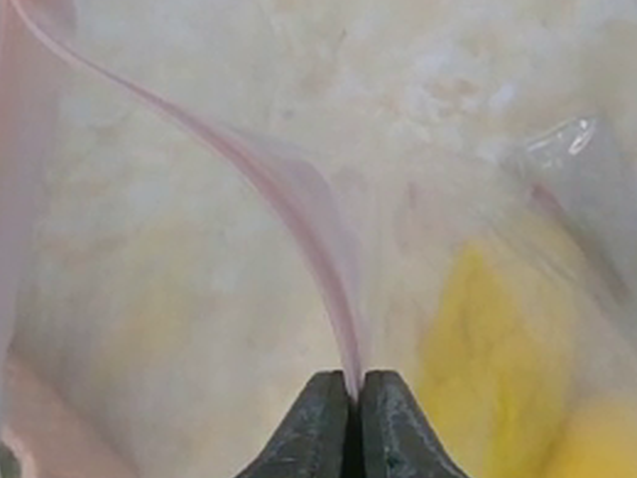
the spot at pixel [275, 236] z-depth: 45.9 centimeters
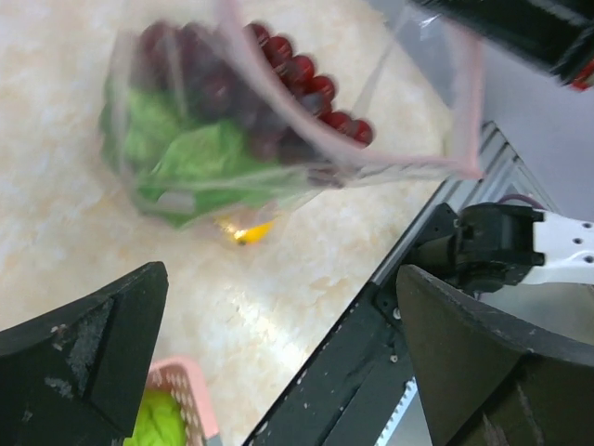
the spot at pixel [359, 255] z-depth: 49.5 centimeters
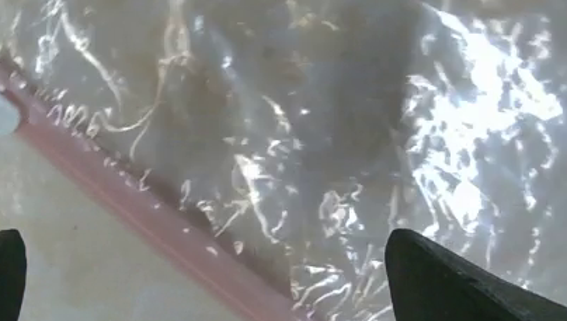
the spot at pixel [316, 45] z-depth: 20.2 centimeters
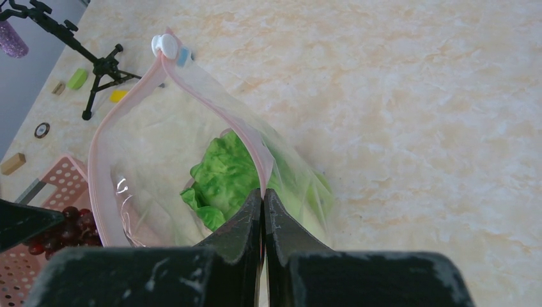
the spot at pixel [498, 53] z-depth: 42.3 centimeters
